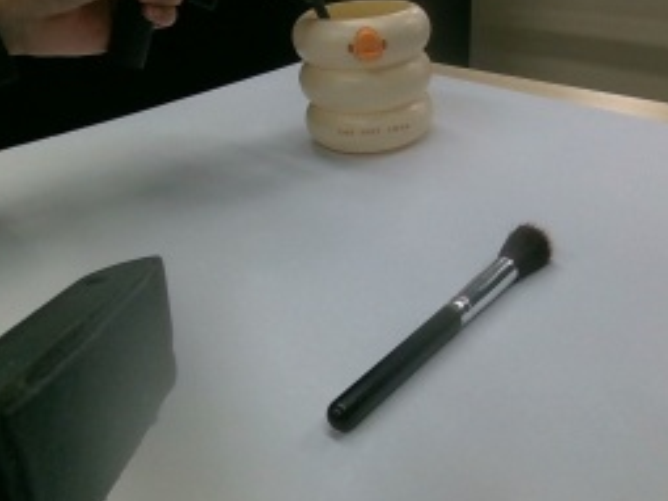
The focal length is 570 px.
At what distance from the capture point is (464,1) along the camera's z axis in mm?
1431

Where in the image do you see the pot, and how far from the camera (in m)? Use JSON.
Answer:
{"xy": [365, 69], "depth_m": 0.394}

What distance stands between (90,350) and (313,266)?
0.243 metres

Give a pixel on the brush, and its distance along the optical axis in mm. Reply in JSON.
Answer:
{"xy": [436, 329], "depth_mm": 241}

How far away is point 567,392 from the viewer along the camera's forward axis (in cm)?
21.3

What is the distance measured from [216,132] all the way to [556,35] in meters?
1.364

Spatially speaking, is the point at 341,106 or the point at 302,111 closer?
the point at 341,106

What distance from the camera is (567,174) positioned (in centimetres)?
36.3

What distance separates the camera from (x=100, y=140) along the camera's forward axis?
1.781 ft

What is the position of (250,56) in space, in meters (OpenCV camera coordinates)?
(-0.150, -0.355, 1.051)

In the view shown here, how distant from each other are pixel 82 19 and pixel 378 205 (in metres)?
0.215

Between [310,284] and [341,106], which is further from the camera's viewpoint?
[341,106]

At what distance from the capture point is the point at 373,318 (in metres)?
0.268

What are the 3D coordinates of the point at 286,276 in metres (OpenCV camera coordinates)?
(-0.024, 0.014, 0.309)

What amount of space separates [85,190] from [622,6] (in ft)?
4.743

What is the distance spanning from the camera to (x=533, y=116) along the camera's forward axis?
1.501ft

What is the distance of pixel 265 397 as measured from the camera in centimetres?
23.7

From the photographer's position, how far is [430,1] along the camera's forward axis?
4.385ft

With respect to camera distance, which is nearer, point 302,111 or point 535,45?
point 302,111
